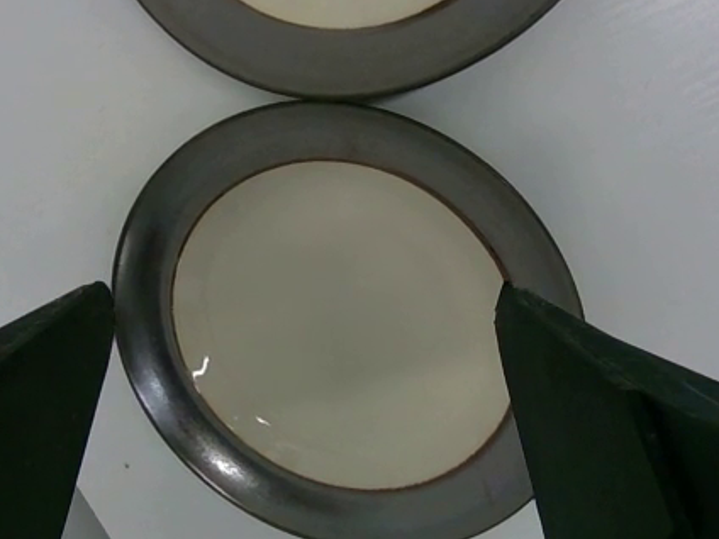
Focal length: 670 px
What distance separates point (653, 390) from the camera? 3.5 inches
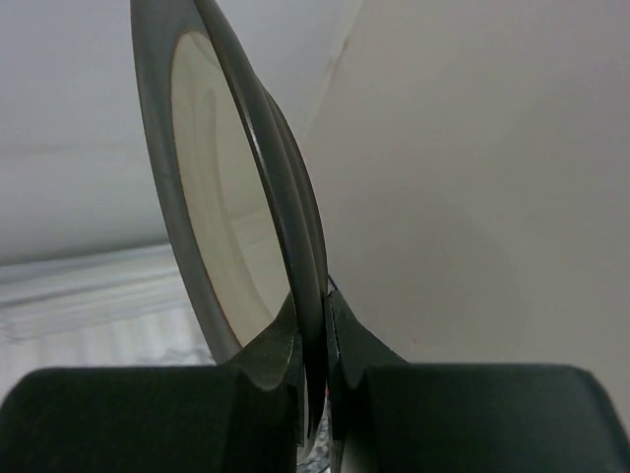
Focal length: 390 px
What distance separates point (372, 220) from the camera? 16.4 inches
